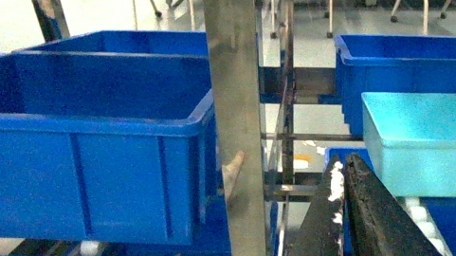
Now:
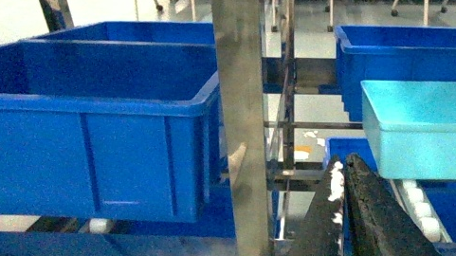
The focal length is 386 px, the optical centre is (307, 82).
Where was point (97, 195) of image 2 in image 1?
[88, 217]
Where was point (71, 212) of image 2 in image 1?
[61, 235]
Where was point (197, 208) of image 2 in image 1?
[193, 229]
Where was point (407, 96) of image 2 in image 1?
[408, 109]
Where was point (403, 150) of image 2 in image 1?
[405, 166]
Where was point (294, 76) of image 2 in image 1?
[293, 86]
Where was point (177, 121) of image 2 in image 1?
[172, 141]
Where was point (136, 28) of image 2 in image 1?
[132, 38]
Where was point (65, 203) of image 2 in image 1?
[55, 225]
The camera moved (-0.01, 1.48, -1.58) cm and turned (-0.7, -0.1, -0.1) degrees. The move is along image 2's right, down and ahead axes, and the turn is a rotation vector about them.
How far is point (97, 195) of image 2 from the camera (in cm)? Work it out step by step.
Match in image 1: (88, 217)
Lens distortion: small
With the camera's turn undone = (88, 217) rotated by (0.7, 0.1, 0.1) degrees = (90, 211)
Shift in y = 211 − 195 = 16 px
Pixels from centre = 211 − 82 = 129 px
Depth = (focal length × move down − pixels from centre × move ahead) ÷ shift = (386 × 1.48 − 129 × (-1.58)) ÷ 16 = (571.28 − (-203.82)) ÷ 16 = 775.1 ÷ 16 = 48.4 cm
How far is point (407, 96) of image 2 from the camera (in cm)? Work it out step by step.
Match in image 1: (408, 109)
Lens distortion: small
With the camera's turn undone = (408, 109) rotated by (0.7, 0.1, 0.1) degrees = (409, 104)
Shift in y = 104 − 96 = 8 px, too small to triangulate
Estimated depth ≈ 80.2 cm
